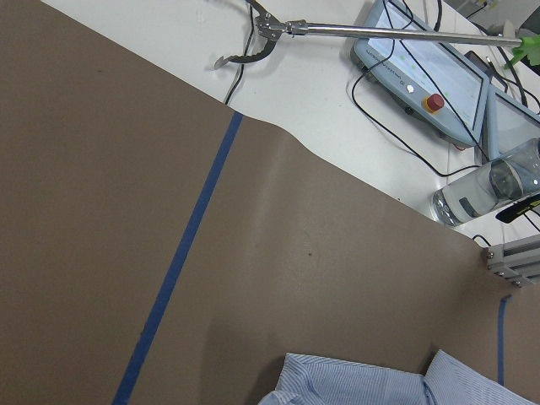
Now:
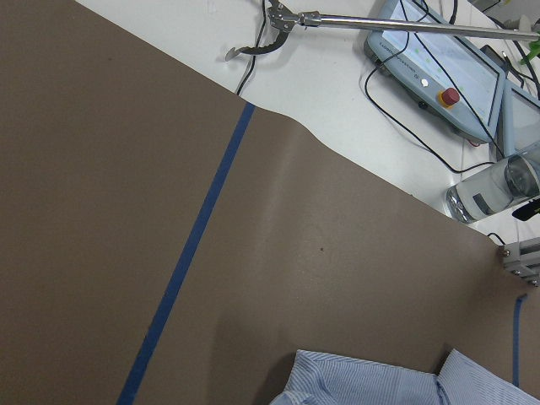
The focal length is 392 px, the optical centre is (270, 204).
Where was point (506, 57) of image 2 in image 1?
[490, 63]
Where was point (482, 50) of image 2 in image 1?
[466, 56]
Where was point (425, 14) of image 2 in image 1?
[410, 22]
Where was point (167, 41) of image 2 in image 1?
[156, 51]
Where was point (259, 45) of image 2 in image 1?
[247, 53]
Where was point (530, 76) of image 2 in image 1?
[513, 80]
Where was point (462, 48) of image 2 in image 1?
[447, 54]
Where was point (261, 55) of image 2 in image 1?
[250, 63]
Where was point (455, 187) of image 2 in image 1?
[441, 191]
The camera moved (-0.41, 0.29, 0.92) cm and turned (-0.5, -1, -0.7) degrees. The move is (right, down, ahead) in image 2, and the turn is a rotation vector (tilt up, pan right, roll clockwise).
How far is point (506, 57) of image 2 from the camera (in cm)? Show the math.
Match in image 1: (490, 63)
Lens distortion: small
Corrected for the turn = (490, 63) rotated by (0.5, 1, 0.7) degrees = (502, 60)
Shift in x = 502 - 506 = -4 px, too small to triangulate
Estimated depth ~ 90.0 cm
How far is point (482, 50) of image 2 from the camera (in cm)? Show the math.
Match in image 1: (466, 56)
Lens distortion: small
Corrected for the turn = (466, 56) rotated by (0.5, 1, 0.7) degrees = (477, 53)
Shift in x = 477 - 482 = -5 px, too small to triangulate
Estimated depth ~ 84.0 cm
